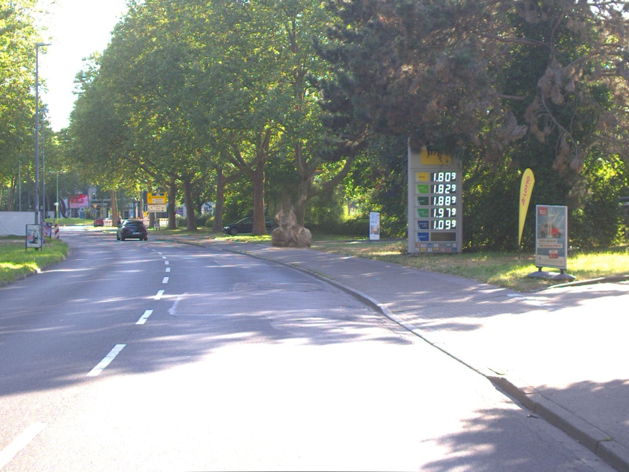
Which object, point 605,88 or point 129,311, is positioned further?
point 605,88

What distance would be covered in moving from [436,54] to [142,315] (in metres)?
18.5

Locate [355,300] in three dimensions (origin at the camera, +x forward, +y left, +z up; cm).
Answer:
(2491, -76, -119)

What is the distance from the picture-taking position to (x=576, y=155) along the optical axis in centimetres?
3766

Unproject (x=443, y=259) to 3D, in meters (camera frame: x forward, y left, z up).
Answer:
(38.69, -3.70, -0.68)

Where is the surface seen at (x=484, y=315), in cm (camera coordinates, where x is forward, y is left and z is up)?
(2102, -264, -122)

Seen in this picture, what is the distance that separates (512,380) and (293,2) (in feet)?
202

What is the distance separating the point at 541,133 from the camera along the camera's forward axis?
3801cm

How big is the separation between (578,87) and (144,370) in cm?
2344

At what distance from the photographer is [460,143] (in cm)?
4308

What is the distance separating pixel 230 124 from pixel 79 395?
63.8 meters

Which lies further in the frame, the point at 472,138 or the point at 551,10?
the point at 472,138

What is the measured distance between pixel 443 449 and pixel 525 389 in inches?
119

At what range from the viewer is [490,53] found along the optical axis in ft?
113

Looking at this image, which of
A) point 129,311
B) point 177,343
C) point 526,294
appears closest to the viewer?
point 177,343

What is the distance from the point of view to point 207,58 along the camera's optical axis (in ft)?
254

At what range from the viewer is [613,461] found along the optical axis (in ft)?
28.1

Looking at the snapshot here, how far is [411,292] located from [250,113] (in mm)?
53269

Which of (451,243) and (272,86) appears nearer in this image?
(451,243)

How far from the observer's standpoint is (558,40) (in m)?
37.9

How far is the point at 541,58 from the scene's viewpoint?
3827cm

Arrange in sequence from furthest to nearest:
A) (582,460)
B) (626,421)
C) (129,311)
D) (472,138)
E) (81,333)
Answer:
1. (472,138)
2. (129,311)
3. (81,333)
4. (626,421)
5. (582,460)

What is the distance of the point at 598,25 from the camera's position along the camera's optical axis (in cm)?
3488
